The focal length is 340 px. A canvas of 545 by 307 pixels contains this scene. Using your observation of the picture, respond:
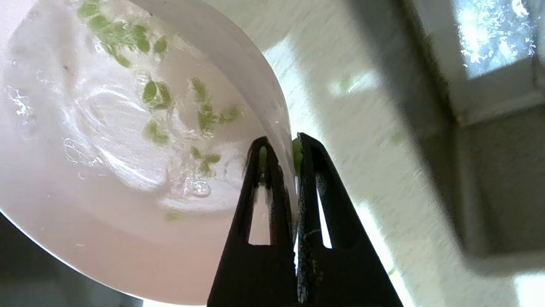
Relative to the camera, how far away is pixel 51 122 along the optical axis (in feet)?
0.552

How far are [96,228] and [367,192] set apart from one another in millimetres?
187

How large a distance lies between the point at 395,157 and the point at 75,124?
0.657 feet

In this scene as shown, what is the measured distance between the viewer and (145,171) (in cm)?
18.2

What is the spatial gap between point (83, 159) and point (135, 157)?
3.1cm

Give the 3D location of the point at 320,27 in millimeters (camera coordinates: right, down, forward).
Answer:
(28, -76, 207)

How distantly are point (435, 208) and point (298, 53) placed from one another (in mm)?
150

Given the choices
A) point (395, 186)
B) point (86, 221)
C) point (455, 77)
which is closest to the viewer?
point (86, 221)

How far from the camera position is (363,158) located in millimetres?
246

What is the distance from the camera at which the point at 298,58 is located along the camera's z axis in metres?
0.221

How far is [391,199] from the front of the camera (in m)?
0.257

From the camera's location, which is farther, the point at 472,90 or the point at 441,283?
the point at 472,90

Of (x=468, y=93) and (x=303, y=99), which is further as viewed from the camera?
(x=468, y=93)

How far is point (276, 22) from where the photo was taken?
8.35 inches

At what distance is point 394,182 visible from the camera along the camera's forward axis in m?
0.249

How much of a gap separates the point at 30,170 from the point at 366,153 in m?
0.206

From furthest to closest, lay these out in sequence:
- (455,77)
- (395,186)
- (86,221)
(455,77)
(395,186)
(86,221)

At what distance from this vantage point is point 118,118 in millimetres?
167

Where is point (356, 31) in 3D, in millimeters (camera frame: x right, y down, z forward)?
(49, -71, 203)

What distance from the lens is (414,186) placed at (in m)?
0.246

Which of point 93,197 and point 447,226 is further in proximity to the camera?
point 447,226

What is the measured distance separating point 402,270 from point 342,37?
7.89 inches

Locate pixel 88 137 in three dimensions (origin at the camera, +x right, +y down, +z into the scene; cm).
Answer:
(-9.9, -0.9, 17.6)
